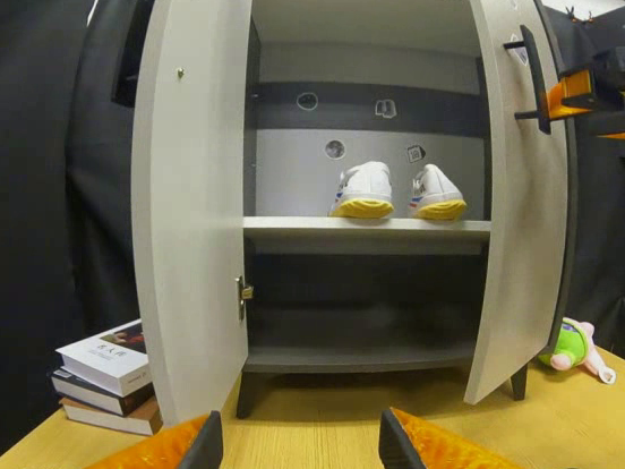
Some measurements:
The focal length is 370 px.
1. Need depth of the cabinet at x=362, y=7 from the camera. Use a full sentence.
The cabinet at x=362, y=7 is at a depth of 19.4 inches.
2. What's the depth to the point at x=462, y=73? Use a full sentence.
Relative to the camera, the point at x=462, y=73 sits at a depth of 25.5 inches.
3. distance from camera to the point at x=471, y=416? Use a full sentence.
The distance between the lens and the point at x=471, y=416 is 18.7 inches.
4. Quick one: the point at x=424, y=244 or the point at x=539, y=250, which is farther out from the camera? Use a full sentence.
Between the point at x=539, y=250 and the point at x=424, y=244, the one lying at greater depth is the point at x=424, y=244.
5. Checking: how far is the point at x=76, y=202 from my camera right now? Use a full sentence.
The z-distance from the camera to the point at x=76, y=202 is 31.7 inches.
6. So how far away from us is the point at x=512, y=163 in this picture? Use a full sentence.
The z-distance from the camera to the point at x=512, y=163 is 12.7 inches.
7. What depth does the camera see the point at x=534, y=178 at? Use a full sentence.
The camera sees the point at x=534, y=178 at a depth of 14.3 inches.
